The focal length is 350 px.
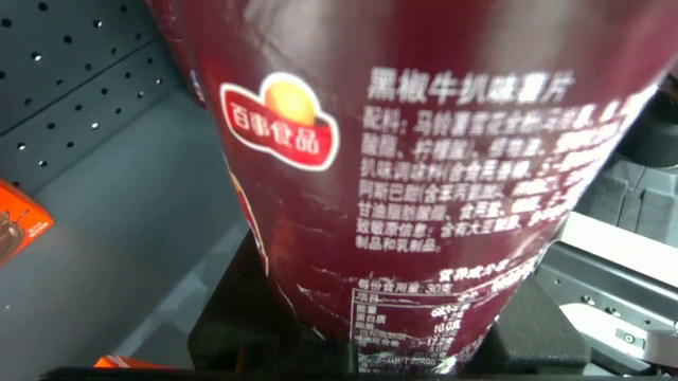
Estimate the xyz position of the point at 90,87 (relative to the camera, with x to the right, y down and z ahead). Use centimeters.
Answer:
(-20.6, -8.9, 28.7)

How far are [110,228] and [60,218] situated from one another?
0.140 feet

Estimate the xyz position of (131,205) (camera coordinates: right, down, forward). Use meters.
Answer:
(-0.171, 0.009, 0.287)

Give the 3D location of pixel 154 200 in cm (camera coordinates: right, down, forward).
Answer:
(-15.4, 0.5, 29.1)

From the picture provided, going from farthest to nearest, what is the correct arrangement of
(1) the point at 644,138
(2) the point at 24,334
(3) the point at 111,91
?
(1) the point at 644,138, (3) the point at 111,91, (2) the point at 24,334

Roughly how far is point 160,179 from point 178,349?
0.474 ft

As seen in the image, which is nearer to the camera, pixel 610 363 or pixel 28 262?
pixel 28 262

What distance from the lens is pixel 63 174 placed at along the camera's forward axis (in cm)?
29.9

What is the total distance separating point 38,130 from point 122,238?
0.348ft

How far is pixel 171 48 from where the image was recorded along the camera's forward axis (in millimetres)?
292

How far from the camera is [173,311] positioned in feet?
0.802

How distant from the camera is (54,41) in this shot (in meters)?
0.252

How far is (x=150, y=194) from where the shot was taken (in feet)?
0.963

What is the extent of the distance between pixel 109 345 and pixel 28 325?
5.9 centimetres

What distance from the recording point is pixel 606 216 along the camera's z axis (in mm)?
423

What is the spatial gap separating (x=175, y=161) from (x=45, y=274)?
0.127 meters

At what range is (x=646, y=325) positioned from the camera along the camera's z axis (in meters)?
0.363

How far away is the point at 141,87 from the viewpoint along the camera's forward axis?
12.82 inches

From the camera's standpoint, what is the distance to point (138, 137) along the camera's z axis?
32.5 centimetres

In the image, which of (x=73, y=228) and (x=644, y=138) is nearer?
(x=73, y=228)

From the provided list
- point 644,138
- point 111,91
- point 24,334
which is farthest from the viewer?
point 644,138

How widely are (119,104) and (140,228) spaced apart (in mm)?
122

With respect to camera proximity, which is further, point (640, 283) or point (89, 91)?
point (640, 283)
